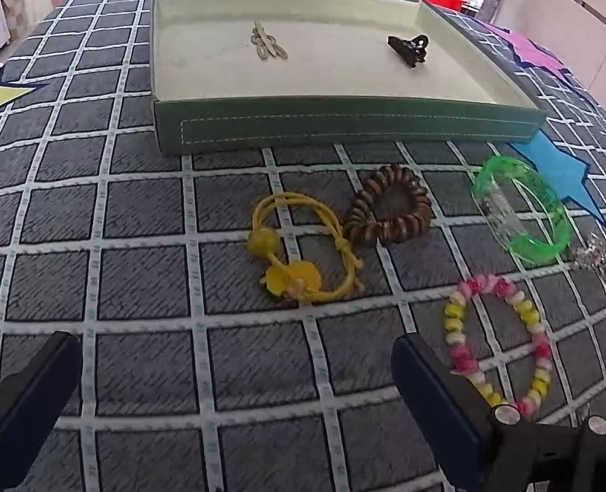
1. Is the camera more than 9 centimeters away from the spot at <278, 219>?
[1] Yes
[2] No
1
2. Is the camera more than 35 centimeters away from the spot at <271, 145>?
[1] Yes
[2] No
2
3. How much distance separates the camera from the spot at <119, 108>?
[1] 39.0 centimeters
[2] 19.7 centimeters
2
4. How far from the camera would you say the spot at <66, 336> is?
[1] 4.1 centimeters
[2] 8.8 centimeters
2
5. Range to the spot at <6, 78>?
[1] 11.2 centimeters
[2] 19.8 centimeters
2
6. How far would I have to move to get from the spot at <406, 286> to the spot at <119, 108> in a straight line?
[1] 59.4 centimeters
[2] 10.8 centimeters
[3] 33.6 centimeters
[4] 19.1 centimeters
4
